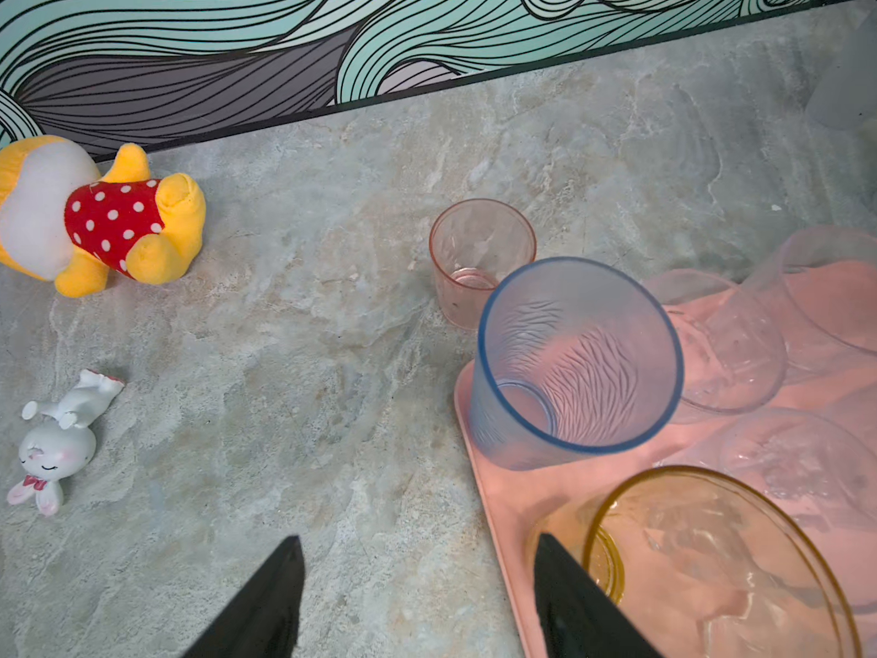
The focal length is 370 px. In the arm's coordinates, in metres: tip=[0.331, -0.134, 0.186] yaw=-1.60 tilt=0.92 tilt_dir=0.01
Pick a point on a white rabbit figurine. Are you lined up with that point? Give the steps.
White rabbit figurine: at (57, 449)
Where the gripper would land if lowered vertically: (428, 538)
Gap right in the picture ≈ -0.260 m
Gap up in the picture ≈ 0.053 m
Picture right, in the arm's axes = (cos(yaw), sin(yaw)) = (cos(-1.60), sin(-1.60)) = (-0.029, -1.000)
Picture up, in the arm's axes = (-sin(yaw), cos(yaw)) = (1.000, -0.029)
Move = gap right × picture right + gap up × picture up = -0.260 × (-0.029, -1.000) + 0.053 × (1.000, -0.029) = (0.061, 0.258) m
Target = tip + move = (0.331, -0.134) + (0.061, 0.258) = (0.392, 0.124) m
Length of the move = √(0.061² + 0.258²) = 0.265 m
Lined up (within 0.02 m)? 0.265 ≥ 0.02, so no
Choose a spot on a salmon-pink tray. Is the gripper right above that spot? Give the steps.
Salmon-pink tray: at (520, 495)
Where the gripper would land if lowered vertically: (428, 538)
Gap right in the picture ≈ 0.065 m
Gap up in the picture ≈ 0.025 m
Picture right, in the arm's axes = (cos(yaw), sin(yaw)) = (cos(-1.60), sin(-1.60)) = (-0.029, -1.000)
Picture up, in the arm's axes = (-sin(yaw), cos(yaw)) = (1.000, -0.029)
Move = gap right × picture right + gap up × picture up = 0.065 × (-0.029, -1.000) + 0.025 × (1.000, -0.029) = (0.023, -0.066) m
Target = tip + move = (0.331, -0.134) + (0.023, -0.066) = (0.354, -0.200) m
Length of the move = √(0.023² + (-0.066)²) = 0.070 m
Lined up (within 0.02 m)? 0.070 ≥ 0.02, so no
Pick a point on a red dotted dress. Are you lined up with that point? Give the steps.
Red dotted dress: at (112, 212)
Where the gripper would land if lowered vertically: (428, 538)
Gap right in the picture ≈ -0.253 m
Gap up in the picture ≈ 0.224 m
Picture right, in the arm's axes = (cos(yaw), sin(yaw)) = (cos(-1.60), sin(-1.60)) = (-0.029, -1.000)
Picture up, in the arm's axes = (-sin(yaw), cos(yaw)) = (1.000, -0.029)
Move = gap right × picture right + gap up × picture up = -0.253 × (-0.029, -1.000) + 0.224 × (1.000, -0.029) = (0.231, 0.247) m
Target = tip + move = (0.331, -0.134) + (0.231, 0.247) = (0.562, 0.113) m
Length of the move = √(0.231² + 0.247²) = 0.338 m
Lined up (within 0.02 m)? 0.338 ≥ 0.02, so no
